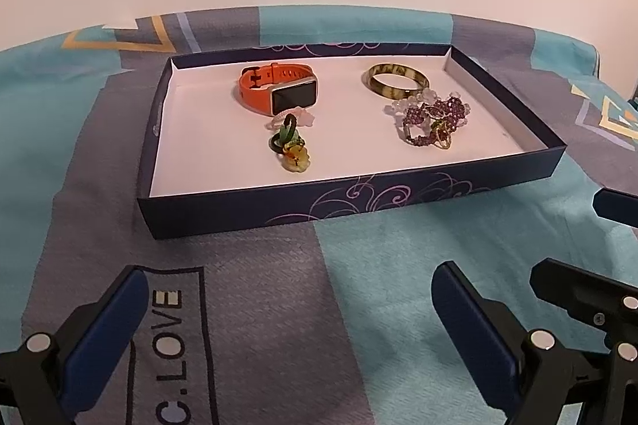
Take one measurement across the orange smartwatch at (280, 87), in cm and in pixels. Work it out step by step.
Actual size ≈ 6.2 cm
Opposite edges: (240, 95), (316, 80)
Apparent size = sqrt((316 - 240)^2 + (95 - 80)^2) = 77 px
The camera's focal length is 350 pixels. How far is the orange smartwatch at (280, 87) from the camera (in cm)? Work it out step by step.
Distance from the camera = focal length * actual size / apparent size = 350 * 6.2 / 77 = 28.2 cm
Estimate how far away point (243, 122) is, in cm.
27.1
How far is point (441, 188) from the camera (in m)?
0.20
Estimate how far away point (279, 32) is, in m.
0.39
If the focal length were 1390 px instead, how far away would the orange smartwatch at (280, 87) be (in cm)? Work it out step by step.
Distance from the camera = focal length * actual size / apparent size = 1390 * 6.2 / 77 = 111.9 cm
